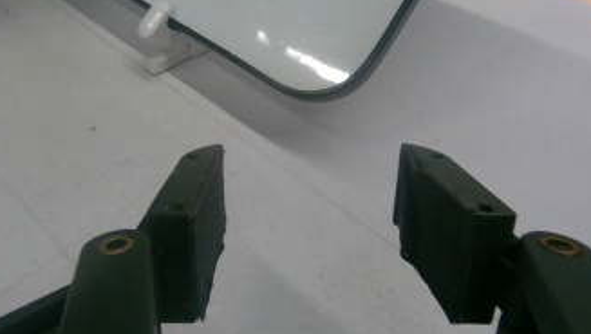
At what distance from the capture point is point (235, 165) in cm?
18.8

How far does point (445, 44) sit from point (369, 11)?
0.407ft

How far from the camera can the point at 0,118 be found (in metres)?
0.191

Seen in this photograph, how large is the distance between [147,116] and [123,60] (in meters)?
0.052

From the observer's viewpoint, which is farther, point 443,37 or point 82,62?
point 443,37

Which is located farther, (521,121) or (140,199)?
(521,121)

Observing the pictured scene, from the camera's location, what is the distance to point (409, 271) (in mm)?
163

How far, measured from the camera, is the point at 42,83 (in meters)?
0.210

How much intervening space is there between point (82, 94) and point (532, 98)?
0.262 m

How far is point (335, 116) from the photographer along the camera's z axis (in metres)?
0.216

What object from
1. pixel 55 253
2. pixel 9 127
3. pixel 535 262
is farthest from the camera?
pixel 9 127

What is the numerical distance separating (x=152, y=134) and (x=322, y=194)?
9.0 centimetres

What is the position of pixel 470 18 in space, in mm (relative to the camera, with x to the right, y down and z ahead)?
(130, -111, 294)

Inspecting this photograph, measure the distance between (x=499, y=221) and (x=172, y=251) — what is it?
0.194 ft

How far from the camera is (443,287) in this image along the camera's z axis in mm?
82

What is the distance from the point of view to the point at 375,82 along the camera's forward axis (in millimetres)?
238

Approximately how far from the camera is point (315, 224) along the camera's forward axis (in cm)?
17.2

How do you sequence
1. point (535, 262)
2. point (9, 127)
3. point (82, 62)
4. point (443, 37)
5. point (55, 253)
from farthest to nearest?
point (443, 37) > point (82, 62) > point (9, 127) > point (55, 253) > point (535, 262)

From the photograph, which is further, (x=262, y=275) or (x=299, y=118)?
(x=299, y=118)

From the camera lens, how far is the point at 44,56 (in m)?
0.224

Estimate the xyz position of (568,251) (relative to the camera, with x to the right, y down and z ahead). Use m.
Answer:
(0.044, 0.014, 0.066)

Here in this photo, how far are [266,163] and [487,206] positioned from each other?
128mm

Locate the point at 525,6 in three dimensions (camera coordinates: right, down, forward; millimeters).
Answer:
(181, -127, 313)
